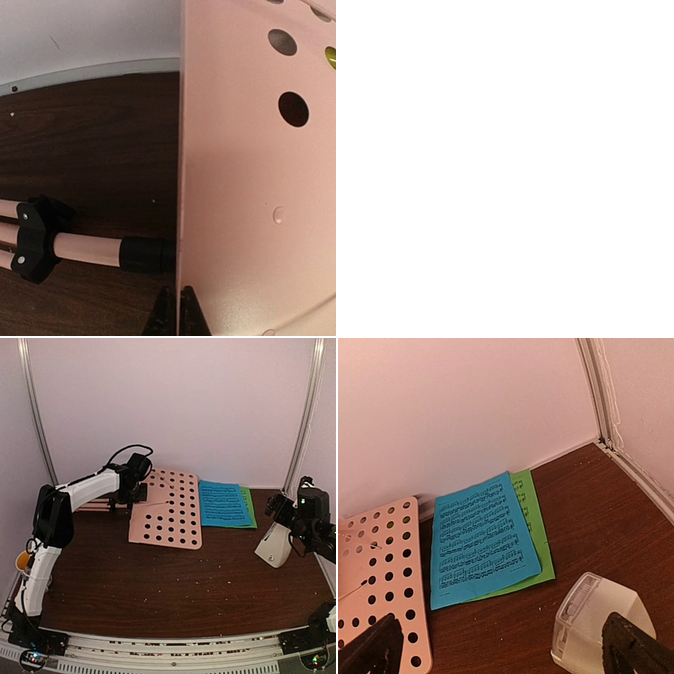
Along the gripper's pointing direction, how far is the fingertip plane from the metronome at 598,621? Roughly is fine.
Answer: 14 millimeters
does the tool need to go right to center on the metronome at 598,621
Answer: yes
